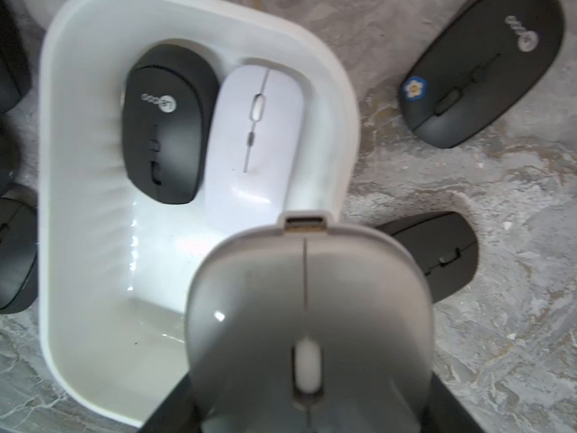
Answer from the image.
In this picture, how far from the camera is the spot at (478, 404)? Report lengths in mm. Looks like 242 mm.
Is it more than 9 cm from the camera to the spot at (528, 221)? yes
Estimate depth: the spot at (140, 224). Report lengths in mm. I'd estimate 241 mm.
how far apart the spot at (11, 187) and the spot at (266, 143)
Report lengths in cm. Just about 21.3 cm.
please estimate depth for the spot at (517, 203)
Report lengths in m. Its depth is about 0.192 m.
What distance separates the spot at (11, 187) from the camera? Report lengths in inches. The spot at (11, 187) sits about 9.7 in away.
